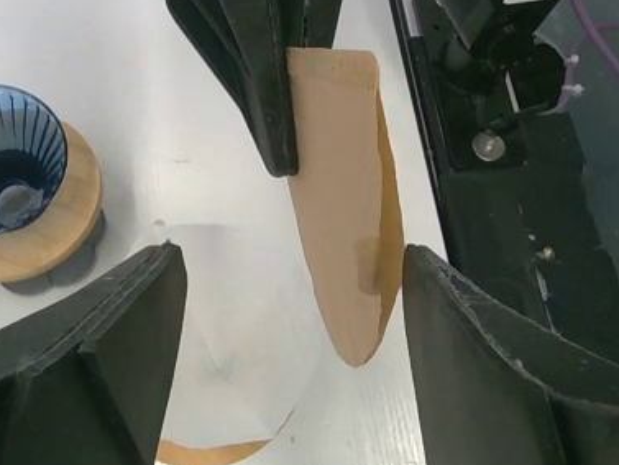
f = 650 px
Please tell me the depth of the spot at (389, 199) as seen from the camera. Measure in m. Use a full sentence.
The z-distance from the camera to the spot at (389, 199) is 0.146 metres.
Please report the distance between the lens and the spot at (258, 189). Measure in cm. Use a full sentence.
The range from the camera to the spot at (258, 189) is 53.8 centimetres.
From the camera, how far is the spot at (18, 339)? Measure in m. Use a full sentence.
Looking through the camera, the spot at (18, 339) is about 0.088 metres away.
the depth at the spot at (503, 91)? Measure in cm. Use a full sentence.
The camera is separated from the spot at (503, 91) by 58.0 centimetres.
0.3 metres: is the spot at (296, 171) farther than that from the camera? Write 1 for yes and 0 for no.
0
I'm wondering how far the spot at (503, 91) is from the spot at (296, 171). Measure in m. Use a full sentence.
The 3D distance between the spot at (296, 171) and the spot at (503, 91) comes to 0.422 metres.
